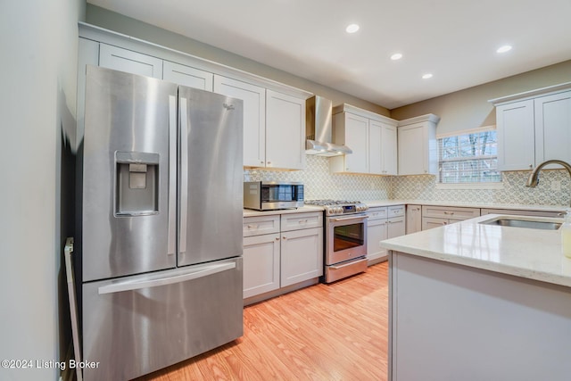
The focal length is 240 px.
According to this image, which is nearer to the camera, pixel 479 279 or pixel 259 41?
pixel 479 279

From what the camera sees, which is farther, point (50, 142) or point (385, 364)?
point (385, 364)

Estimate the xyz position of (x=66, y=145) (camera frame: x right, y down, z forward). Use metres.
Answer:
(-1.35, -0.27, 1.47)

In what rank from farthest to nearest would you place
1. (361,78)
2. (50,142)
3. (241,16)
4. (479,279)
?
(361,78) > (241,16) > (50,142) > (479,279)

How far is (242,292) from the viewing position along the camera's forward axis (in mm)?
1830

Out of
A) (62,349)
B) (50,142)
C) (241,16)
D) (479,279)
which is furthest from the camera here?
(241,16)

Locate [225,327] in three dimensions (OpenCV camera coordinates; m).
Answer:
(-0.44, 1.00, 1.74)

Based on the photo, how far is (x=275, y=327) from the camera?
6.69ft

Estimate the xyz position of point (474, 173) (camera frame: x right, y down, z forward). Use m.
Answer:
(3.12, -0.28, 3.94)

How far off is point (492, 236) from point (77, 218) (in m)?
2.30

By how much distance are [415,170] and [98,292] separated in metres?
4.62

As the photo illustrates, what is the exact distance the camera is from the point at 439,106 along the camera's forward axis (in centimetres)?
425

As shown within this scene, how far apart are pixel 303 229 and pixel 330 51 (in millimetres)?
2136

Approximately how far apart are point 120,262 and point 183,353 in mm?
733

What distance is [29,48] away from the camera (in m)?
0.88

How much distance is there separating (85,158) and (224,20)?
1.85 metres

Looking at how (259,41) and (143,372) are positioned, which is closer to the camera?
(143,372)

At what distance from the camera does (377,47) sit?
108 inches

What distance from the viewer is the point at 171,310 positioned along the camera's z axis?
1523mm

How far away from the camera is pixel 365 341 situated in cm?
185

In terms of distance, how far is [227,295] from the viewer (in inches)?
68.9

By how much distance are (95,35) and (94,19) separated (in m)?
0.43

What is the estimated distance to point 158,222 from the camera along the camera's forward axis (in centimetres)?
149
